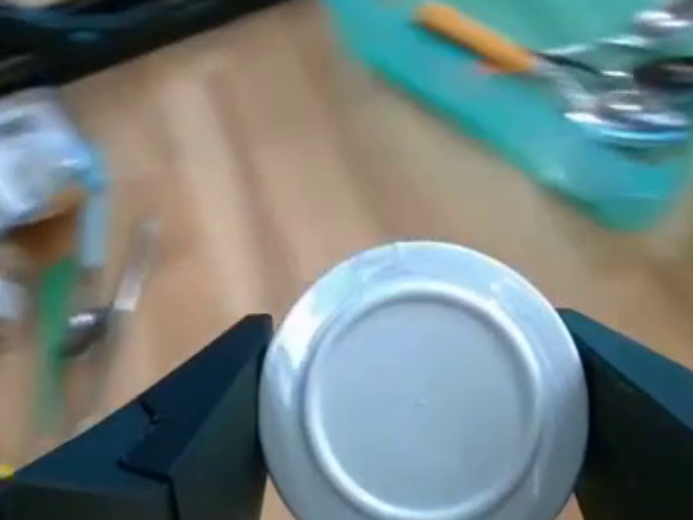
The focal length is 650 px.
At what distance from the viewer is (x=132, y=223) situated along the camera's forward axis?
15.69 inches

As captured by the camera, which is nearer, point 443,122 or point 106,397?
point 106,397

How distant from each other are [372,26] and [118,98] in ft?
0.635

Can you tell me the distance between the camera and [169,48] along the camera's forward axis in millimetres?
482

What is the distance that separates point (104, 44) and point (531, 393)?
46.4cm

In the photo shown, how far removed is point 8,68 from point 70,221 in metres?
0.158

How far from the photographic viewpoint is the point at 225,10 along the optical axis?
0.479 m

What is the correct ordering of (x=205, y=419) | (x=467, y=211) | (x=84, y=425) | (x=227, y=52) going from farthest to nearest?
(x=227, y=52), (x=467, y=211), (x=84, y=425), (x=205, y=419)

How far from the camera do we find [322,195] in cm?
38.4

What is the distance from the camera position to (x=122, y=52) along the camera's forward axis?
0.474m

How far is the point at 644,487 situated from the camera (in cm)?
8.0

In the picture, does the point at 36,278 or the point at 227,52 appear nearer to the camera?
the point at 36,278

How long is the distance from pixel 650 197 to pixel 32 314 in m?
0.333

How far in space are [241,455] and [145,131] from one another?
1.296ft

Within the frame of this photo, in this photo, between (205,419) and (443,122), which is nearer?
(205,419)

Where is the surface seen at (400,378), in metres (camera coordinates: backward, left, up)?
(-0.086, -0.007, -0.016)

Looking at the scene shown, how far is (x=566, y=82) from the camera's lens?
1.272 ft

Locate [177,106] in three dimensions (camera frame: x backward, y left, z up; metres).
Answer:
(-0.447, 0.117, 0.107)

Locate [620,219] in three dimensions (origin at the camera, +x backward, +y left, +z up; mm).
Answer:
(-321, -138, 21)

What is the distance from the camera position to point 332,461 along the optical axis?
0.084 m

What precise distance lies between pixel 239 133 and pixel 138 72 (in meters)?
0.113

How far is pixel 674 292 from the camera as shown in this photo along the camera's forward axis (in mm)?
315

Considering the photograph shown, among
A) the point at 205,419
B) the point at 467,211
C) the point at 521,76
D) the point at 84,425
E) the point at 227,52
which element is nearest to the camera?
the point at 205,419
